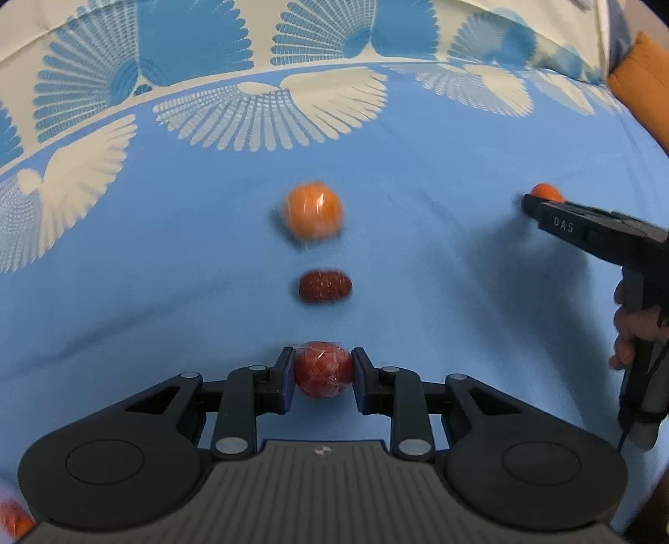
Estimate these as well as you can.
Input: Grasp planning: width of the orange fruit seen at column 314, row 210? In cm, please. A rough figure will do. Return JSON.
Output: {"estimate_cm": 4}
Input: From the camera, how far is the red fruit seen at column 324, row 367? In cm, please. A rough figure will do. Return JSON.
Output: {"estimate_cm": 13}
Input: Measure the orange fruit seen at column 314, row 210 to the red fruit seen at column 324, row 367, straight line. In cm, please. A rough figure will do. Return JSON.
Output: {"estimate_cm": 10}
